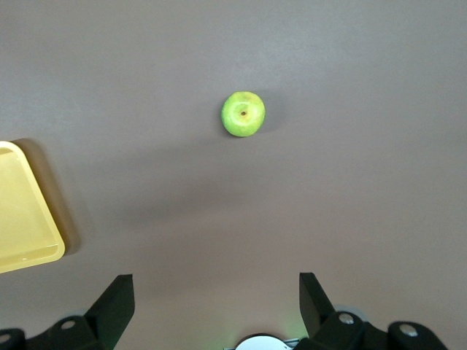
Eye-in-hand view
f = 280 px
Input: What's the actual width across the apple? Give it in mm. No need to be exact. Format: JSON
Output: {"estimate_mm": 74}
